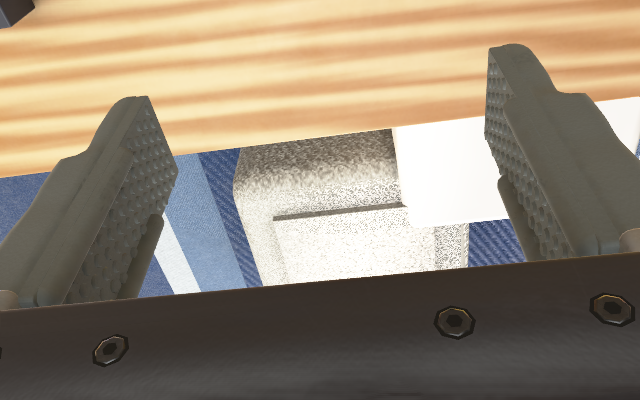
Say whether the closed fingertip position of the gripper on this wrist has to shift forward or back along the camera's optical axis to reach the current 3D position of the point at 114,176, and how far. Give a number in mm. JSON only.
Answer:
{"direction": "back", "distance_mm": 32}

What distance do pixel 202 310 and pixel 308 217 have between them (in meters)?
1.087

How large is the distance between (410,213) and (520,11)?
728 mm

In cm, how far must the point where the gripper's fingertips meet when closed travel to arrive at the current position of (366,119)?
36.2

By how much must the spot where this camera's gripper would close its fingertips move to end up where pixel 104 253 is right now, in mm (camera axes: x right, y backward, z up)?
(-48, 36, -37)

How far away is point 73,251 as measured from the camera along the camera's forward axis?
10.0 cm

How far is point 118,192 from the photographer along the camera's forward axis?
125mm

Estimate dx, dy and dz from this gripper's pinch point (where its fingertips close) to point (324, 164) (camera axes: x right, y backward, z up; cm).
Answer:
(1.0, -99.2, 5.4)

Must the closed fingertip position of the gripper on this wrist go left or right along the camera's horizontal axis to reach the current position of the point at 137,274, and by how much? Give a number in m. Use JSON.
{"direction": "left", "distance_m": 0.044}

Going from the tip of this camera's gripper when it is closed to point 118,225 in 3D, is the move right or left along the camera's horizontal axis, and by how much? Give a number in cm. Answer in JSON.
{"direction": "left", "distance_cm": 4.8}

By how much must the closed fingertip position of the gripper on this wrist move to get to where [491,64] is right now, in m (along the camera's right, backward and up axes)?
(0.045, 0.016, 0.010)

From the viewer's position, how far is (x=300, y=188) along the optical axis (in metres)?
1.136

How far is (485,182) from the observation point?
3.539ft

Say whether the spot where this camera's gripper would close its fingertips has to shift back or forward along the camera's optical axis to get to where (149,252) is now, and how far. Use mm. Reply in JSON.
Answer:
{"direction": "back", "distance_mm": 20}

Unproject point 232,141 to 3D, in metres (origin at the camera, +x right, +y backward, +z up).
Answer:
(-0.089, -0.525, 0.059)

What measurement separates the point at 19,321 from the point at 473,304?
0.203 feet

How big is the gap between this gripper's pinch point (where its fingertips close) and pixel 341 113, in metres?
0.356

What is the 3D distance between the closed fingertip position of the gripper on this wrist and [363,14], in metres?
0.321

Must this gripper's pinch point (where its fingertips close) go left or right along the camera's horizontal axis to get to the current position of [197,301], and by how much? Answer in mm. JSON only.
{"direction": "left", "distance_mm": 17}

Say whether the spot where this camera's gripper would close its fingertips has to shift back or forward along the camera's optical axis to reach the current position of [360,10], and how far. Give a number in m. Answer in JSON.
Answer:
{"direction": "forward", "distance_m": 0.287}
